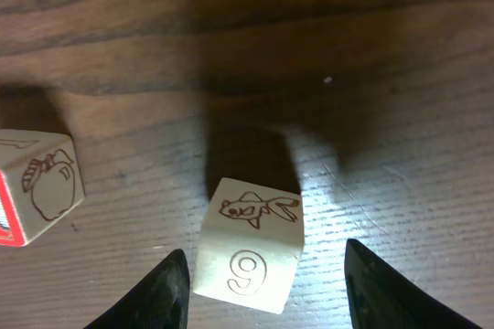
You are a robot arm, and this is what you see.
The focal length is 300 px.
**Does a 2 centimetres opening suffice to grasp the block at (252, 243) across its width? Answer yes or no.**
no

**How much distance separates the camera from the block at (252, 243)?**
9.2 centimetres

